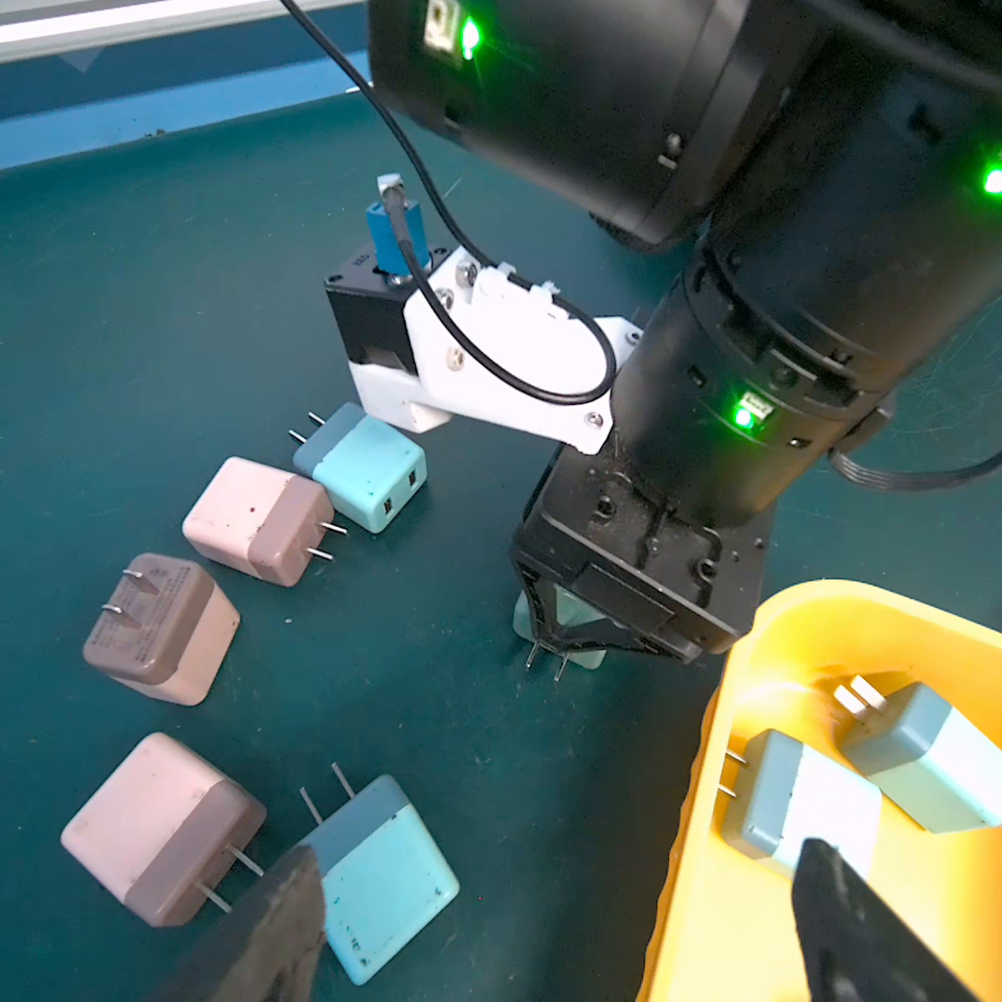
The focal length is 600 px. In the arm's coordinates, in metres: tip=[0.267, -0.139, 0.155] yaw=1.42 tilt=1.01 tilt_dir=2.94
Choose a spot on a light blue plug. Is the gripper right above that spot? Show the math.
Light blue plug: pixel (384, 874)
Where the gripper would land: (525, 865)
Gap right in the picture ~ -0.045 m
Gap up in the picture ~ -0.004 m
Picture right, in the arm's axes = (cos(yaw), sin(yaw)) = (cos(1.42), sin(1.42)) = (0.150, 0.989)
Picture up, in the arm's axes = (-sin(yaw), cos(yaw)) = (-0.989, 0.150)
Move = gap right * picture right + gap up * picture up = -0.045 * (0.150, 0.989) + (-0.004) * (-0.989, 0.150) = (-0.003, -0.045) m
Goal = tip + move = (0.267, -0.139) + (-0.003, -0.045) = (0.264, -0.184) m
Distance to move = sqrt((-0.003)**2 + (-0.045)**2) = 0.045 m
Lined up (within 0.02 m)? 0.045 >= 0.02, so no
